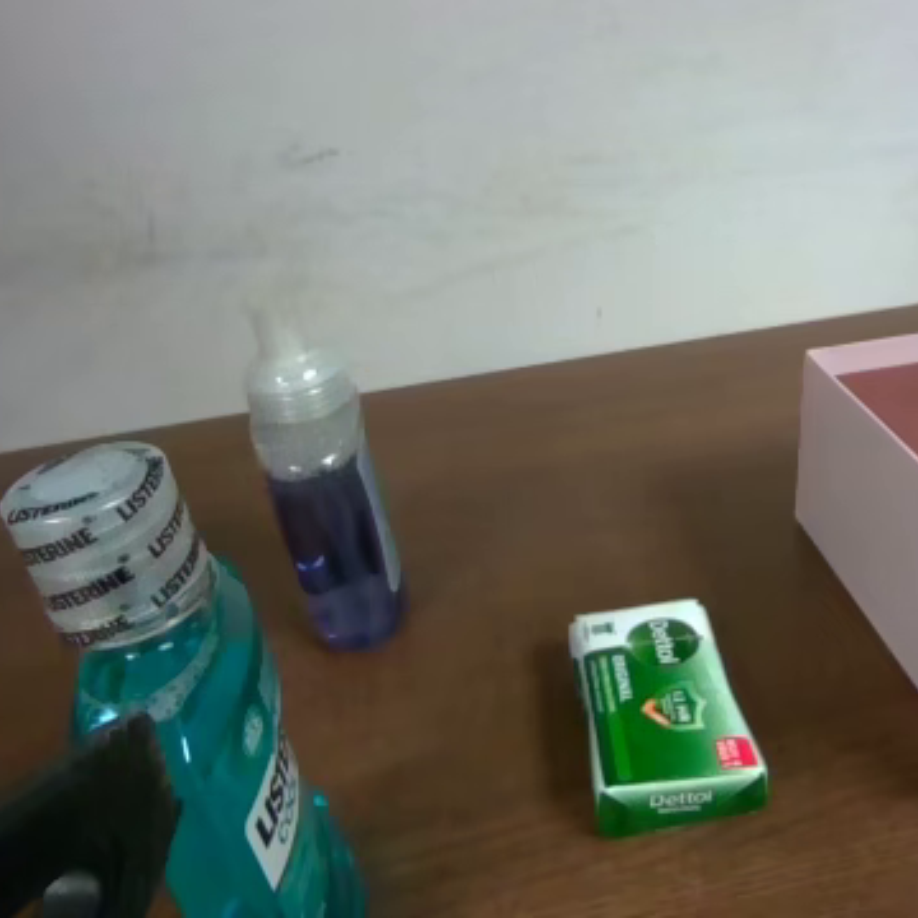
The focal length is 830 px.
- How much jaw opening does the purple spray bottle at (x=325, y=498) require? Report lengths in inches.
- Roughly 1.7 in.
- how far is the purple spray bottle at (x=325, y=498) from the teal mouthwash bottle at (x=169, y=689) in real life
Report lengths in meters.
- That's roughly 0.166 m.
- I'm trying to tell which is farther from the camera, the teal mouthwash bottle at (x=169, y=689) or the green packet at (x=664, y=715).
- The green packet is the more distant one.
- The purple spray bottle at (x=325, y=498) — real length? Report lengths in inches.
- It measures roughly 5.4 in.
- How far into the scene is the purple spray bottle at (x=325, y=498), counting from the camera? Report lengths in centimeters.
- Approximately 33.0 cm.
